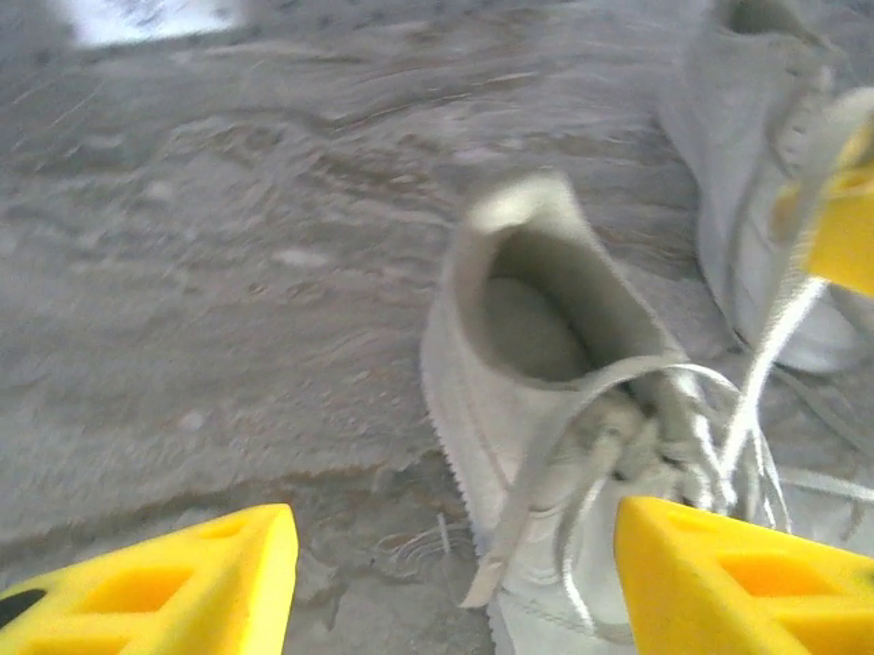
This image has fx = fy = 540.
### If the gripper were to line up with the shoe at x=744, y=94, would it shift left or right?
Right.

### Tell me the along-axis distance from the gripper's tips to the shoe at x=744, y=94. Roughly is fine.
It's 0.30 meters.

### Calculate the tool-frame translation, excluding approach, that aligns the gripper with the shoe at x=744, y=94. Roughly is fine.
Move 0.18 meters right and 0.06 meters up.

